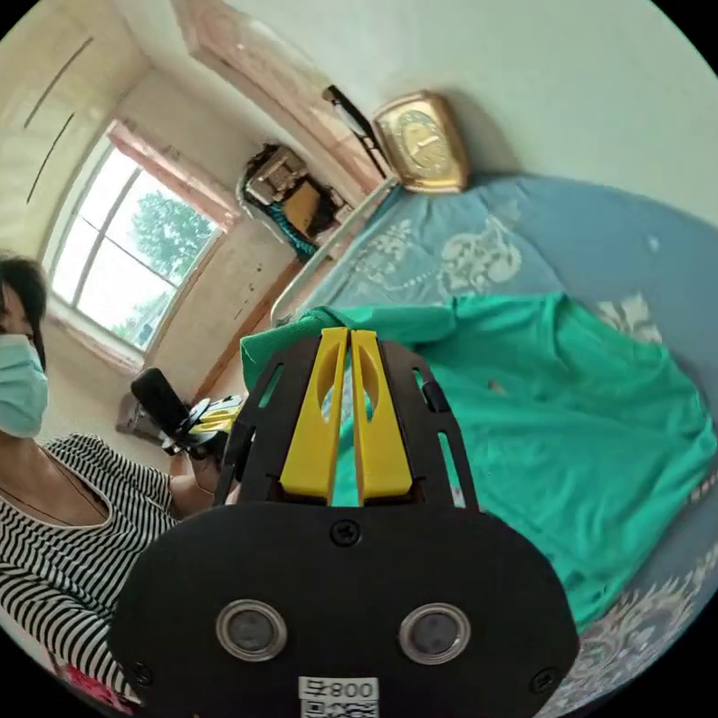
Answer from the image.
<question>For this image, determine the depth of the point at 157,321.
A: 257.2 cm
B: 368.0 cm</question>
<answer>B</answer>
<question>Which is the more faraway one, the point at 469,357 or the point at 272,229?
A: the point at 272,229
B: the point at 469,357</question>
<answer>A</answer>
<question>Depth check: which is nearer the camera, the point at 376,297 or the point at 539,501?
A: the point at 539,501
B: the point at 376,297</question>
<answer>A</answer>
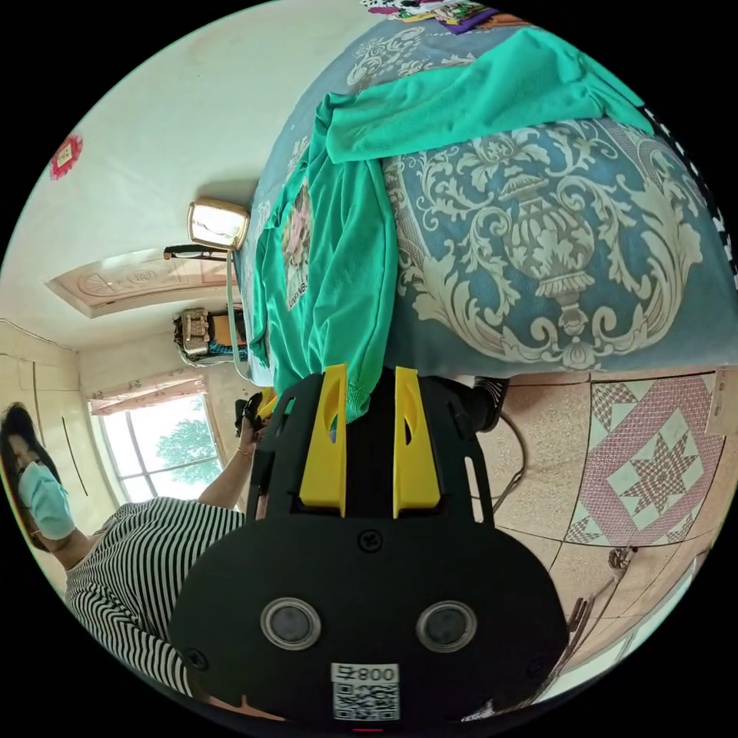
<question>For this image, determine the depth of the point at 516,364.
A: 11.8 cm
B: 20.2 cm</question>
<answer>B</answer>
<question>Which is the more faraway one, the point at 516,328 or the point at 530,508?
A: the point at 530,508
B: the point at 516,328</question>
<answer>A</answer>
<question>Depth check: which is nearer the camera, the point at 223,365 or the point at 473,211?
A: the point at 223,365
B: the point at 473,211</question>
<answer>B</answer>
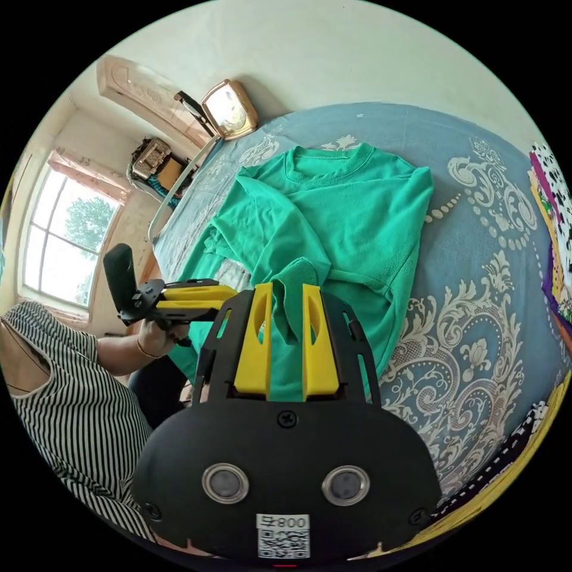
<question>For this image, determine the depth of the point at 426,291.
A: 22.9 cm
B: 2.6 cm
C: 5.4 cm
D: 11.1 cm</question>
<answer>A</answer>
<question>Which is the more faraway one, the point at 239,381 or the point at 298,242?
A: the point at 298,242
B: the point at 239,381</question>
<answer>A</answer>
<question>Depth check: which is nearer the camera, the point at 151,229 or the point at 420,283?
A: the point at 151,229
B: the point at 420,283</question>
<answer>B</answer>
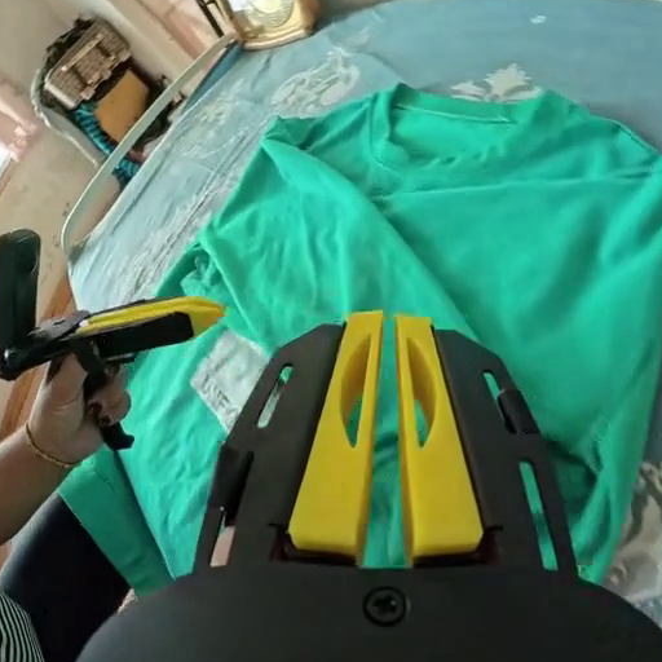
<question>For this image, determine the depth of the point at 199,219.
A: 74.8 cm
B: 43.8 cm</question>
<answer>A</answer>
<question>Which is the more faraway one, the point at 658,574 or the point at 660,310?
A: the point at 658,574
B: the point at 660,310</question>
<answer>B</answer>
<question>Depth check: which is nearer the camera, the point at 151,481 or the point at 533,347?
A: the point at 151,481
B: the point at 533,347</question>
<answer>B</answer>
